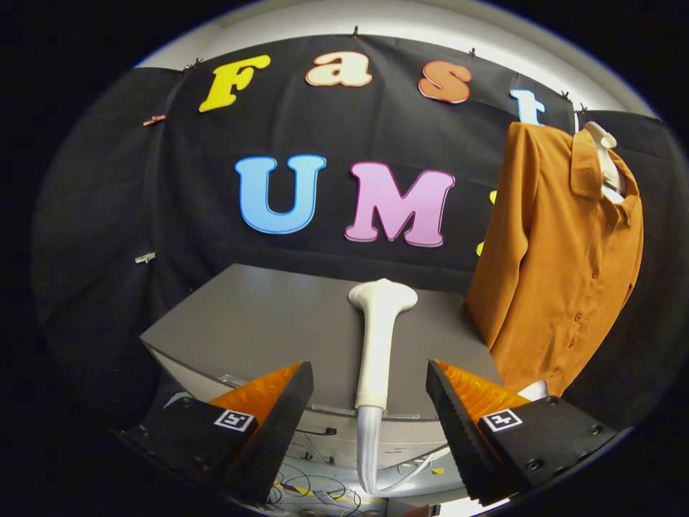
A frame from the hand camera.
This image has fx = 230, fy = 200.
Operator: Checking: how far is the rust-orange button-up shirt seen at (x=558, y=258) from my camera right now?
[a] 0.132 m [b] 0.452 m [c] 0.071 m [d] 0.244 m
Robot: d
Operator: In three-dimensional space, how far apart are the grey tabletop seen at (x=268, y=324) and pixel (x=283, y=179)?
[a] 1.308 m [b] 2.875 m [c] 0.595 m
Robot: c
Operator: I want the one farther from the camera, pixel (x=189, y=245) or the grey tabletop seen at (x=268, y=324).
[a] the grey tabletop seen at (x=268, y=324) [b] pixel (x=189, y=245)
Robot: b
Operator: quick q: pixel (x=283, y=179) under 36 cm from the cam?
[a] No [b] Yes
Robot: a
